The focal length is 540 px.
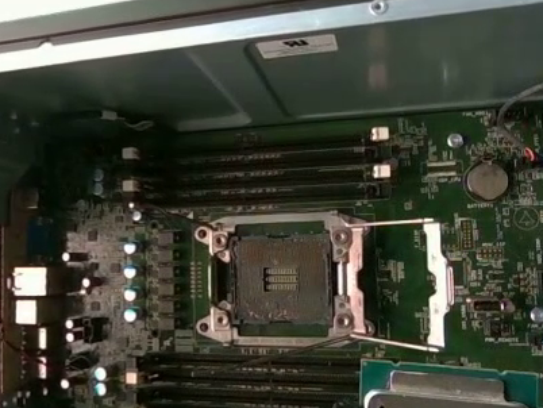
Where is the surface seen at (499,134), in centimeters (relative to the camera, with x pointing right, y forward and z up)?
(12.6, 30.7, 3.9)

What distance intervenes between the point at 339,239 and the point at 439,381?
0.155 metres

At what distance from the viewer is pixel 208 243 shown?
1.106 ft

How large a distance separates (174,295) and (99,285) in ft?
0.179

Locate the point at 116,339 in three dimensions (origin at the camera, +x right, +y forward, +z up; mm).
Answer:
(-102, 345, -89)

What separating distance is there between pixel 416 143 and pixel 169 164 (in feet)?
0.499

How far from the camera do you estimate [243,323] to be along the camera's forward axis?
1.075 feet

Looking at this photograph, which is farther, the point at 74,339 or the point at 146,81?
the point at 74,339

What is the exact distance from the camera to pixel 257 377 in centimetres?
32.4

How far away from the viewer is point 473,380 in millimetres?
162

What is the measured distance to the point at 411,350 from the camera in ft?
1.015

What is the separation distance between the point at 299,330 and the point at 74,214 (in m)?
0.168

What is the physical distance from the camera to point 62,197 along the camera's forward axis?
356 millimetres

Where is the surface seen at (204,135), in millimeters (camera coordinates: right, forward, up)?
(-43, 340, 43)

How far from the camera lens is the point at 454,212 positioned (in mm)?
309

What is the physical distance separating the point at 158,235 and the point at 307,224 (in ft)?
0.316

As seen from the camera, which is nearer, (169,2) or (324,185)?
(169,2)

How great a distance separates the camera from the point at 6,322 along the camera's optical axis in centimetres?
33.8

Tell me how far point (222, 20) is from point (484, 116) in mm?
187

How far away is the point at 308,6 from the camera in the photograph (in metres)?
0.176
